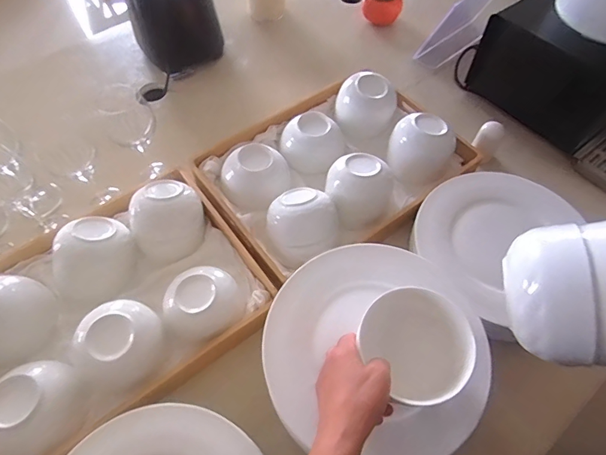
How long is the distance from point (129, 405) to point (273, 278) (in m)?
0.231

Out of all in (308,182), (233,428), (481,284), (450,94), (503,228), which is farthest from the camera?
(450,94)

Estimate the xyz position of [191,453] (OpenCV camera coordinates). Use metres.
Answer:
(-0.119, 0.242, 0.444)

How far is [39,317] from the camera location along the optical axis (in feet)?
1.844

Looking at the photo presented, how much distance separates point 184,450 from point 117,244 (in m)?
0.292

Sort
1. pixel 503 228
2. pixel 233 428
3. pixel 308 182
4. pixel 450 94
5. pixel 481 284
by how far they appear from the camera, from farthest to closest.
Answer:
pixel 450 94, pixel 308 182, pixel 503 228, pixel 481 284, pixel 233 428

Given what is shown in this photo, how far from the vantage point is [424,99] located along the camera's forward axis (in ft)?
3.029

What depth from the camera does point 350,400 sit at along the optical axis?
0.348 meters

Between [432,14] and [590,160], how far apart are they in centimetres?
84.3

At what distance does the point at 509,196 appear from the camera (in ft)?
2.125

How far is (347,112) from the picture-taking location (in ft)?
2.463

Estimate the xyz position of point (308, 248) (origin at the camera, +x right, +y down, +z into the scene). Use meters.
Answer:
(0.008, 0.031, 0.612)

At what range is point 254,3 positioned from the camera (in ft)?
3.183

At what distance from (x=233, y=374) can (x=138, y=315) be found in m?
0.146

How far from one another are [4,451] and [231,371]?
0.879 feet

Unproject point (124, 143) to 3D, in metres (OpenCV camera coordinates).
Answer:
(-0.269, -0.127, 0.624)

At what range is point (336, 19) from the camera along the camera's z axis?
979mm

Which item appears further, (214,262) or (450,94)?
(450,94)

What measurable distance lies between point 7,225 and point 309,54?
0.706 meters

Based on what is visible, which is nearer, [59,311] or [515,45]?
[59,311]

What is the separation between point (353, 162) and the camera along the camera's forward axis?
64.0cm

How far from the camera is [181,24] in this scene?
83.1 cm

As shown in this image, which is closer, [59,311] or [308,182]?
[59,311]
